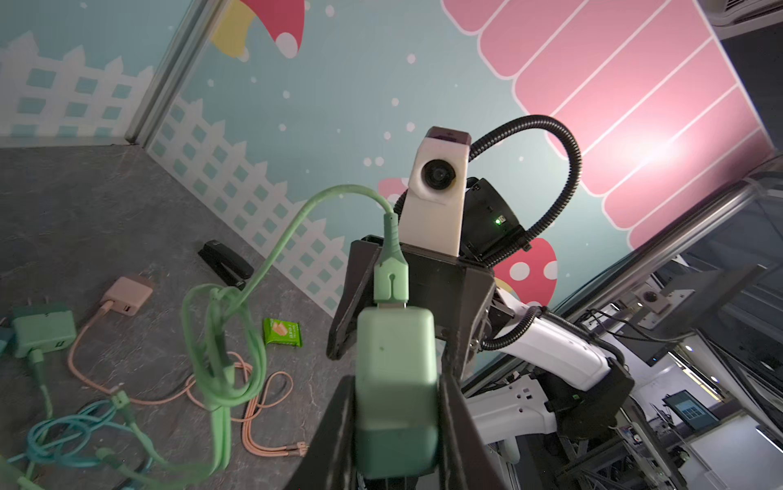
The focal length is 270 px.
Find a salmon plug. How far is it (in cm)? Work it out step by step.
Location: (127, 295)
Edges: (114, 283), (141, 305)
Size in the image = sqrt((141 - 114)^2 + (305 - 283)^2) = 35 px
True size ≈ 4.4 cm
Distance from the camera = focal length * true size / size in the image = 270 * 4.4 / 35 = 33.9 cm
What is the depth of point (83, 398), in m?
0.295
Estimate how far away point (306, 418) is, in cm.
46.4
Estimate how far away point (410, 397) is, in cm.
8.4
